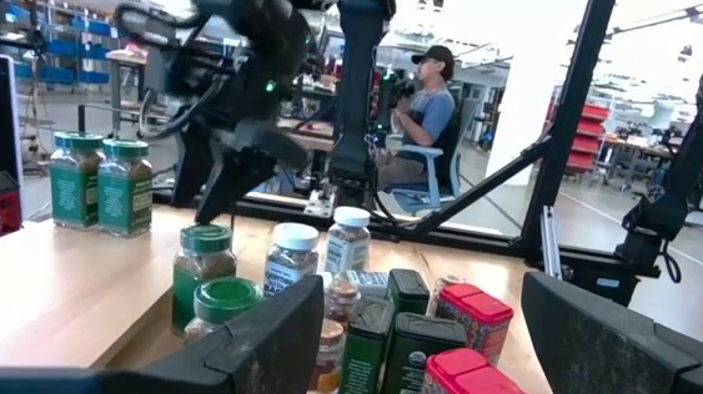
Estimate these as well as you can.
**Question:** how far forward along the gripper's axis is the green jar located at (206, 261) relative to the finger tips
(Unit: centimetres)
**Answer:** Around 21.6 centimetres

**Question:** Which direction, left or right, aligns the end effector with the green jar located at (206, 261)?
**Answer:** Left

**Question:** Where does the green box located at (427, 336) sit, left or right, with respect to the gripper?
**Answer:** Right

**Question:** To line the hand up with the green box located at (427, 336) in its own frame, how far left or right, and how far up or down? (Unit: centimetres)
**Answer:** 2.5 centimetres to the right; 13.7 centimetres down

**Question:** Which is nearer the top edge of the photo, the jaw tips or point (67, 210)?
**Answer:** Point (67, 210)

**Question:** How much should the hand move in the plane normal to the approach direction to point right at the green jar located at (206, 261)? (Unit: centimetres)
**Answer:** 16.1 centimetres to the left; 9.5 centimetres down

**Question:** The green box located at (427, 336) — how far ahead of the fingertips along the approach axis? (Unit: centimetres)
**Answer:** Around 16.9 centimetres

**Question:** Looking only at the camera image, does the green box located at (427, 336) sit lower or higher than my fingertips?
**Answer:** Lower

